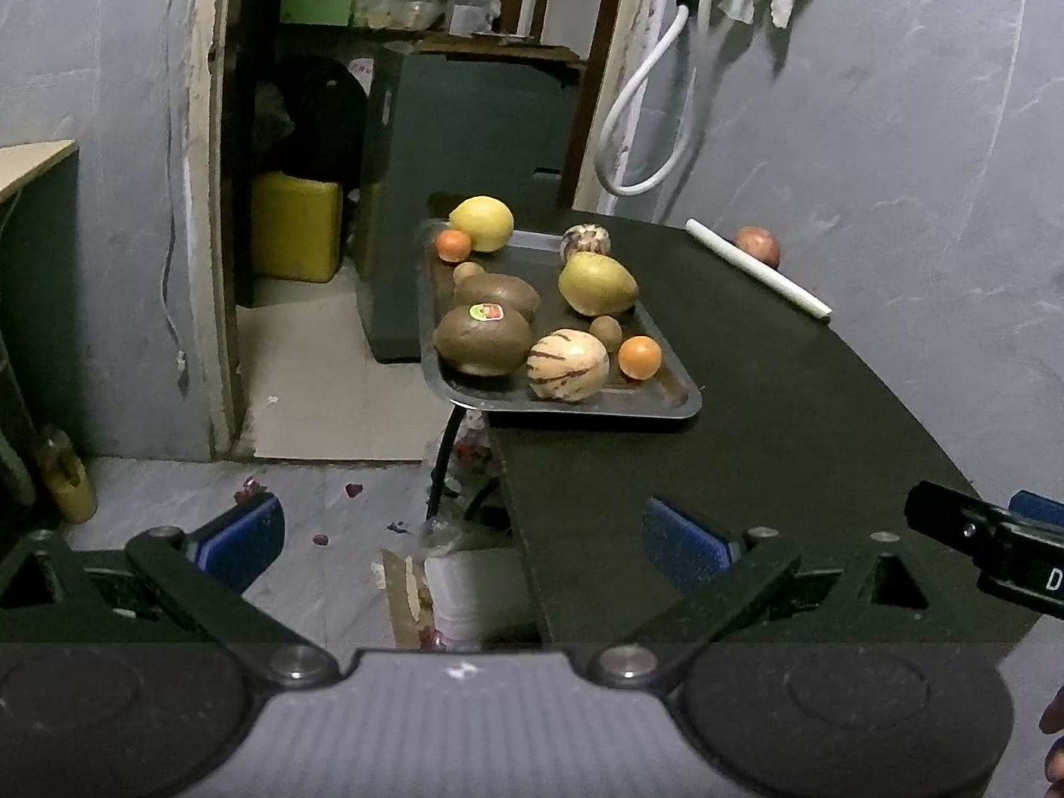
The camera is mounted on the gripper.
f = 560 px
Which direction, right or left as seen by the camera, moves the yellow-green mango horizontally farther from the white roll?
Left.

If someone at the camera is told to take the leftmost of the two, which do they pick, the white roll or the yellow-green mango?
The yellow-green mango.

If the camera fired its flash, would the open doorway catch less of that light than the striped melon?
Yes.

